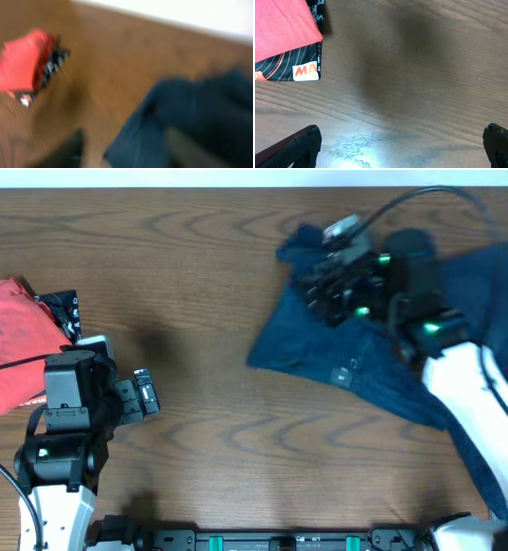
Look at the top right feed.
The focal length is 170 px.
### quick one: wrist camera frame, up or down for the fingers to point at the red garment at pixel x=267, y=19
Up

### I need the distance between the fingertips and the black printed garment at pixel x=295, y=67. Give it in cm. Round it. Say it as you would aloud.
Twenty centimetres

### what's the side-to-side gap from the fingers to the red garment at pixel x=267, y=19
Give it in cm. Round it. Say it as you would aloud.
Left: fourteen centimetres

### Please estimate how far the red garment at pixel x=267, y=19 lies ahead of the gripper tips along its pointing axis. Give it in cm. Round it. Say it as you would aloud.
Twelve centimetres

